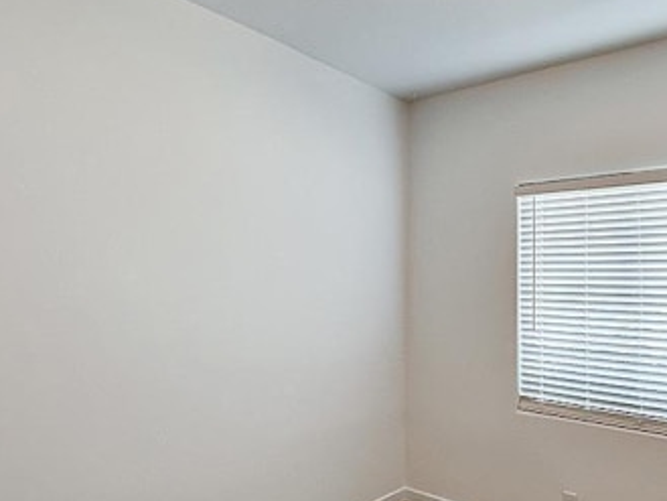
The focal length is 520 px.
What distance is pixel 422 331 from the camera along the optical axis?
3328 millimetres

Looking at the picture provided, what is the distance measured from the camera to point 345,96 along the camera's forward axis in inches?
123

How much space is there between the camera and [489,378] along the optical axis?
2.95m

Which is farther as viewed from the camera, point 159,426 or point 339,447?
point 339,447

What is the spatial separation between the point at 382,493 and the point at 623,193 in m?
2.30

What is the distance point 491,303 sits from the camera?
2988 mm

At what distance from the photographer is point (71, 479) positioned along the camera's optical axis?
2012 millimetres

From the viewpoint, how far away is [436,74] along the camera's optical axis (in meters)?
3.02

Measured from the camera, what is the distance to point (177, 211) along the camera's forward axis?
92.9 inches

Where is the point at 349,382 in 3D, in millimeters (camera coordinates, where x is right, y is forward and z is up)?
(118, 3040, -784)

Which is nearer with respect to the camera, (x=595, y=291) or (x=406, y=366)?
(x=595, y=291)

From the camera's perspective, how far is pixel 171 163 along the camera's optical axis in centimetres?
235

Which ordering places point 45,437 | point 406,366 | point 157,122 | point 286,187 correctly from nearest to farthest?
1. point 45,437
2. point 157,122
3. point 286,187
4. point 406,366

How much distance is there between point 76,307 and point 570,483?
248cm

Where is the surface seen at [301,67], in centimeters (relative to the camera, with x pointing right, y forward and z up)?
(-14, 290, 97)

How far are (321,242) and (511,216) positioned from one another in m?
1.12

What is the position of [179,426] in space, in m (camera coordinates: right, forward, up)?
(-0.63, 2.31, -0.76)

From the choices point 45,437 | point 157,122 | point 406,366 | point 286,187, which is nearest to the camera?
point 45,437

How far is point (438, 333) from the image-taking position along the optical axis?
3.24m

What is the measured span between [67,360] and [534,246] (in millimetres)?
2283

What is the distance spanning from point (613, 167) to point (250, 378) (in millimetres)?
2117

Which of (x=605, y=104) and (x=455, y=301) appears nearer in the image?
(x=605, y=104)

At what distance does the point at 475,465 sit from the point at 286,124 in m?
2.25
